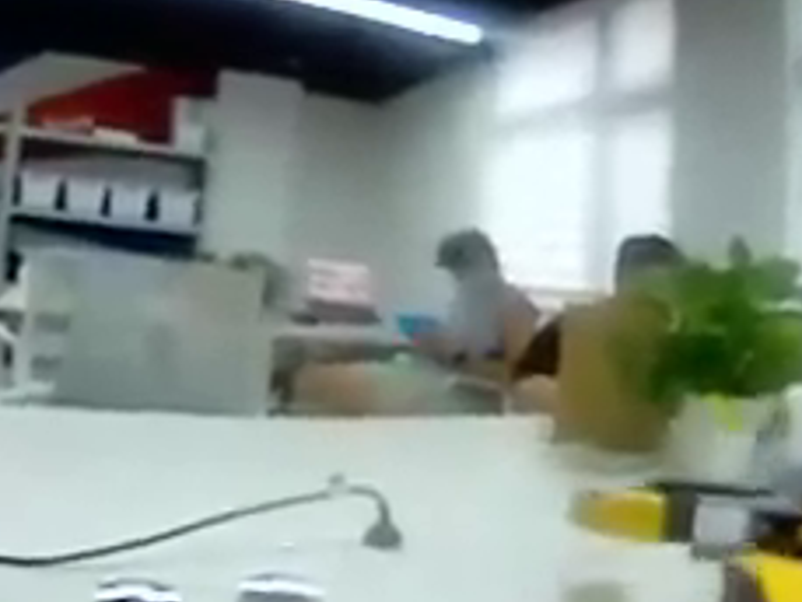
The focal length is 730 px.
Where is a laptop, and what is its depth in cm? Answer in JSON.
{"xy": [162, 334], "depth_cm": 168.2}
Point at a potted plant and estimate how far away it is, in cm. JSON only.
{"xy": [747, 316], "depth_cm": 96.3}
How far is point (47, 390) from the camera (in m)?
1.597
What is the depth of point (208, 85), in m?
5.568
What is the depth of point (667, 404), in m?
1.105
